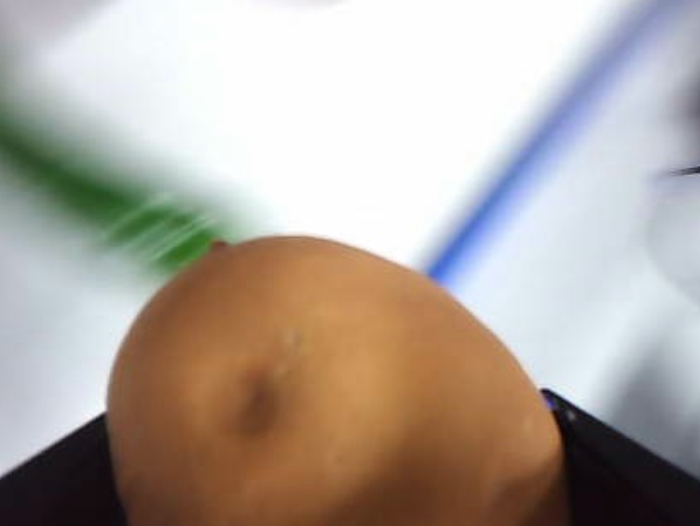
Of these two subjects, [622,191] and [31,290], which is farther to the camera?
[622,191]

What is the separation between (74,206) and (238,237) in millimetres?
60

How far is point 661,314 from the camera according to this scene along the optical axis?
439 mm

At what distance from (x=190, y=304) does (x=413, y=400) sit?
0.100ft

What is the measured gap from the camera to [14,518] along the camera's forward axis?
0.089 meters

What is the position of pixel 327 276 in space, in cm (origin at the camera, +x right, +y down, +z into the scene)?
(-0.3, 0.2, 10.0)

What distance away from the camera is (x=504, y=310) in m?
0.371

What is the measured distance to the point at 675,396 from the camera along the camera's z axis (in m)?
0.444

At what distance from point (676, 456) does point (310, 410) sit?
41.3cm

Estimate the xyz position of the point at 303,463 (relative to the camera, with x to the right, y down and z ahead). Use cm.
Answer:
(-0.5, 2.2, 8.7)

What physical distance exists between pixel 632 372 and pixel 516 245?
0.109m

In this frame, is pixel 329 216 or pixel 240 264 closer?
pixel 240 264

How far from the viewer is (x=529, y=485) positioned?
9.8 cm

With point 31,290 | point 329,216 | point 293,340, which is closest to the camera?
point 293,340

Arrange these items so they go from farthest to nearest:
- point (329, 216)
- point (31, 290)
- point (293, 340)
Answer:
point (329, 216) > point (31, 290) > point (293, 340)

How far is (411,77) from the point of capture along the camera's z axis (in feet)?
1.109

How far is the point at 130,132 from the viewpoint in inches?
10.26

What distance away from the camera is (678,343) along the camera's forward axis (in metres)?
0.448

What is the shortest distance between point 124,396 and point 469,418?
0.143ft

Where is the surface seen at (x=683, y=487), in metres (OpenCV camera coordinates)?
(0.041, 0.028, 0.097)

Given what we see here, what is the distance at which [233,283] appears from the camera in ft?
0.322

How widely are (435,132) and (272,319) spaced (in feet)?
0.874

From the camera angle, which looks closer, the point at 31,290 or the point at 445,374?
the point at 445,374
